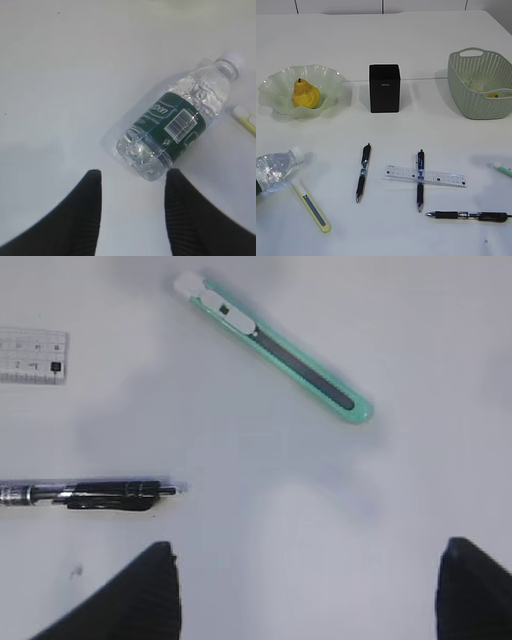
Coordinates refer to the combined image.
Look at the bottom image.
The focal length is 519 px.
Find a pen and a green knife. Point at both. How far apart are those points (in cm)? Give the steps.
Pen: pixel (75, 495), depth ≈ 27.7 cm
Green knife: pixel (273, 348), depth ≈ 28.4 cm
Gap in the image plane ≈ 13.1 cm
Depth gap = 28.4 − 27.7 = 0.7 cm
Total distance = √(gap in the image plane² + depth gap²) = √(13.1² + 0.7²) = 13.1 cm
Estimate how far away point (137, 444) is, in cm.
28.9
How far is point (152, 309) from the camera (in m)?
0.29
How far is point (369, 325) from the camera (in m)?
0.29
